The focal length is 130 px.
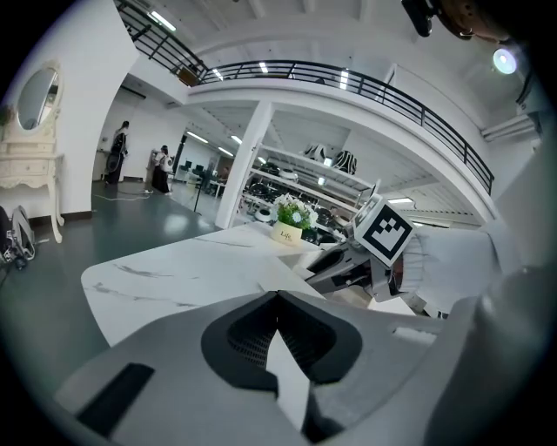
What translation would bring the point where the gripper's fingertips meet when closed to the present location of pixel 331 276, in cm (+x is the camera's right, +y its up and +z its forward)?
(6.9, -2.3, 6.5)

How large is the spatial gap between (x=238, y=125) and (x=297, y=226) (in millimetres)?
4490

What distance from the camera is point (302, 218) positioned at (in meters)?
0.483

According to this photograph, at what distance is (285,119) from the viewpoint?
2.542 meters

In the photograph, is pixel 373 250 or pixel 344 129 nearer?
pixel 373 250

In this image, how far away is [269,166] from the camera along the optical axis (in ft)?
7.096

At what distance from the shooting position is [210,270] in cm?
21.8

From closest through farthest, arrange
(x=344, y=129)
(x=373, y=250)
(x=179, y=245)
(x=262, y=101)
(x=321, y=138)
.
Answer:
(x=373, y=250) < (x=179, y=245) < (x=262, y=101) < (x=344, y=129) < (x=321, y=138)

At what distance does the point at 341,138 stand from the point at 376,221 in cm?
319.4

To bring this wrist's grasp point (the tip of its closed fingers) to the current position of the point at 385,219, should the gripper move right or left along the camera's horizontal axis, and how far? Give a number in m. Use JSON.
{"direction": "right", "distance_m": 0.118}

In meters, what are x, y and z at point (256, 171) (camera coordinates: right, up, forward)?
(-0.352, 0.863, 2.052)

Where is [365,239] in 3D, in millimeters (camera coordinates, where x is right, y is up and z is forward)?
(104, -18, 139)

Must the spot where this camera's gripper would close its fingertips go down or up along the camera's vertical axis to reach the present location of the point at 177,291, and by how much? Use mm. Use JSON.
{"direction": "down", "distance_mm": 42}

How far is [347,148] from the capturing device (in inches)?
100.99

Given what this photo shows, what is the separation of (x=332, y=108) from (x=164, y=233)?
2985 millimetres

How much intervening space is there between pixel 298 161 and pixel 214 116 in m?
3.371

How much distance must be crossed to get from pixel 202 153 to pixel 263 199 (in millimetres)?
4856

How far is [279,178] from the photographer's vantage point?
1971 millimetres

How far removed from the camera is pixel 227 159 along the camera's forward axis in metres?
4.879

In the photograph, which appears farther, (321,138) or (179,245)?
(321,138)

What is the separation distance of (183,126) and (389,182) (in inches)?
269.24

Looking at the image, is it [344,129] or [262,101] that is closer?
[262,101]

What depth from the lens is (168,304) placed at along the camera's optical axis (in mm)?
122

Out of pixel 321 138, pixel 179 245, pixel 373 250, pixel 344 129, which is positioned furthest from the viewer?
pixel 321 138

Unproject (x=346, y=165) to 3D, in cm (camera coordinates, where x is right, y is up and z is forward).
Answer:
(101.0, 85.0, 171.1)

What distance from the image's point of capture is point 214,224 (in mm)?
2472

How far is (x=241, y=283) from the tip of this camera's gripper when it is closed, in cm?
14.2
